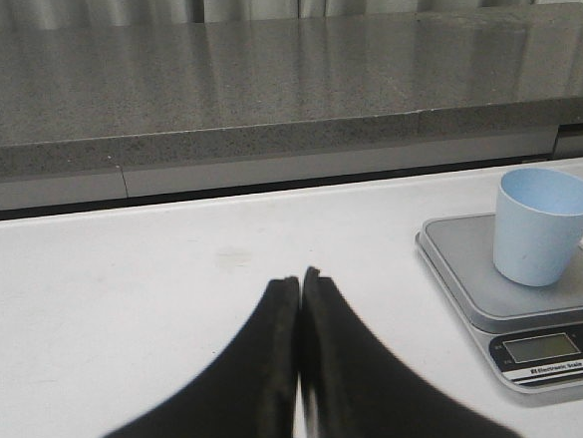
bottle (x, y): Can't see any bottle
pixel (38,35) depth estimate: 39 inches
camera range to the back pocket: No back pocket visible
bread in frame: No
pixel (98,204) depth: 24 inches
